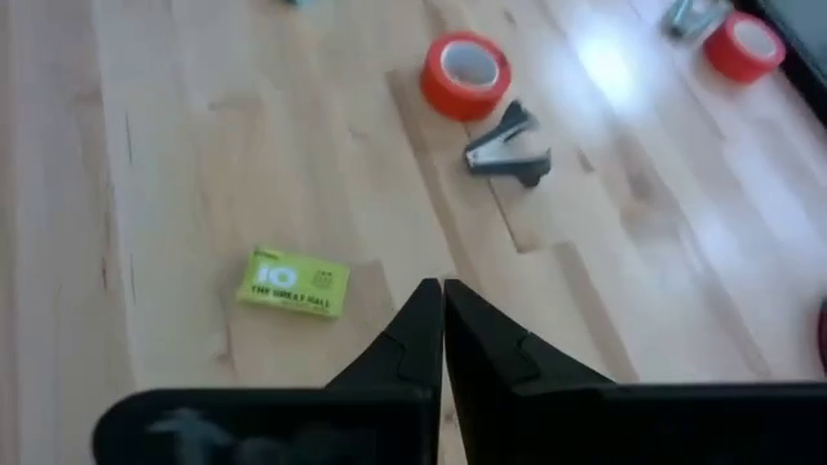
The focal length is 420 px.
Q1. Determine the physical width of the red tape roll near <467, 71>. Use a full sentence.
A1. Width-wise, the red tape roll near <467, 71> comes in at 5.7 cm.

Q2. Find the distance between the red tape roll near <467, 71> and the camera. Use a full sentence.
A2. From the look of it, the red tape roll near <467, 71> is 29.6 cm from the camera.

